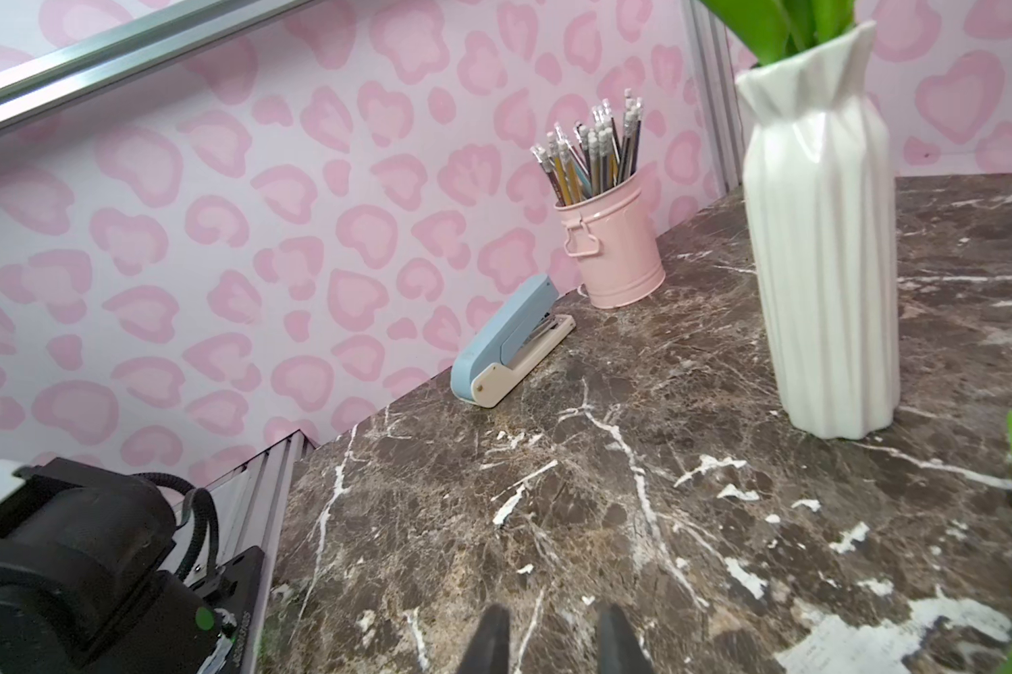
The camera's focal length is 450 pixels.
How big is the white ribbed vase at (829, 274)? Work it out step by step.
Real span ≈ 17.8 cm
Opposite edges: (803, 53), (849, 437)
Apparent span = √((849 - 803)² + (437 - 53)²) = 387 px
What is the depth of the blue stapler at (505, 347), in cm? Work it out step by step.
Real span ≈ 14.5 cm
Opposite edges: (457, 396), (557, 296)
Apparent span = √((557 - 457)² + (396 - 296)²) = 141 px
Depth = focal length · real span / apparent span = 450 · 14.5 / 141 = 46.3 cm
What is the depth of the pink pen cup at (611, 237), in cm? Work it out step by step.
Real span ≈ 11.1 cm
Opposite edges: (594, 198), (638, 299)
Apparent span = √((638 - 594)² + (299 - 198)²) = 110 px
Depth = focal length · real span / apparent span = 450 · 11.1 / 110 = 45.4 cm
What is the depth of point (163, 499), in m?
0.29
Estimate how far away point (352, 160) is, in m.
0.53
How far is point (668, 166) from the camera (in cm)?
68.3
